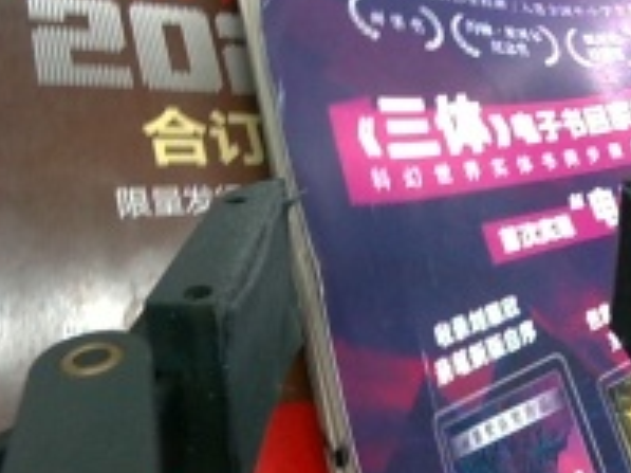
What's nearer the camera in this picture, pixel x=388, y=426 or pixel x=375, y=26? pixel x=388, y=426
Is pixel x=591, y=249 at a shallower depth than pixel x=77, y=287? no
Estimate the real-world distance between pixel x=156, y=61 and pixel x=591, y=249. 11.6 centimeters
